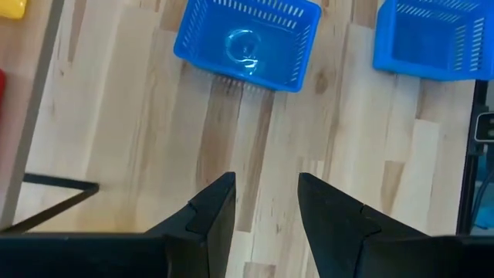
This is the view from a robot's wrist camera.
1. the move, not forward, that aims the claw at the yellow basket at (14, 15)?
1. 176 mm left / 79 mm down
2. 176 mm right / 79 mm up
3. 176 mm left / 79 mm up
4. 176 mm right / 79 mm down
3
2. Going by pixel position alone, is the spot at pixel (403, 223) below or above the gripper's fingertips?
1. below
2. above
1
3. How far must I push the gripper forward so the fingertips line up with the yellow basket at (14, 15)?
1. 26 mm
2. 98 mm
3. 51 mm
2
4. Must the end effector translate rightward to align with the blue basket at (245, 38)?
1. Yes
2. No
2
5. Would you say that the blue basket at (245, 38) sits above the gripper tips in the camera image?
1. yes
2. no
1
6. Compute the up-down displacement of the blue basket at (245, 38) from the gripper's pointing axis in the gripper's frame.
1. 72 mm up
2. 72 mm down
1
